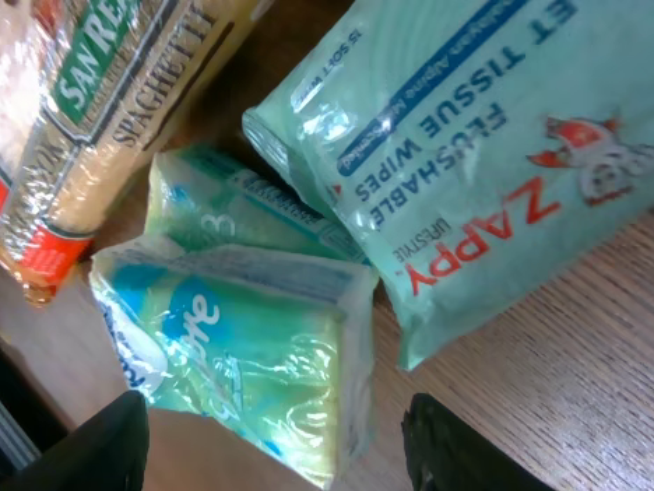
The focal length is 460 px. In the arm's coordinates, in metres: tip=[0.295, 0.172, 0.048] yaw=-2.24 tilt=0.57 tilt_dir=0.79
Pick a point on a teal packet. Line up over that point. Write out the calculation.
Teal packet: at (482, 125)
Spot straight below the gripper: (288, 401)
Gap right in the picture ≈ 0.027 m
Gap up in the picture ≈ 0.059 m
Picture right, in the arm's axes = (cos(yaw), sin(yaw)) = (cos(-2.24), sin(-2.24)) = (-0.620, -0.784)
Picture up, in the arm's axes = (-sin(yaw), cos(yaw)) = (0.784, -0.620)
Move = gap right * picture right + gap up * picture up = 0.027 * (-0.620, -0.784) + 0.059 * (0.784, -0.620) = (0.030, -0.058) m
Goal = tip + move = (0.295, 0.172) + (0.030, -0.058) = (0.325, 0.114) m
Distance to move = sqrt(0.030^2 + (-0.058)^2) = 0.065 m
Lined up to begin with (within 0.02 m)? 0.065 >= 0.02, so no
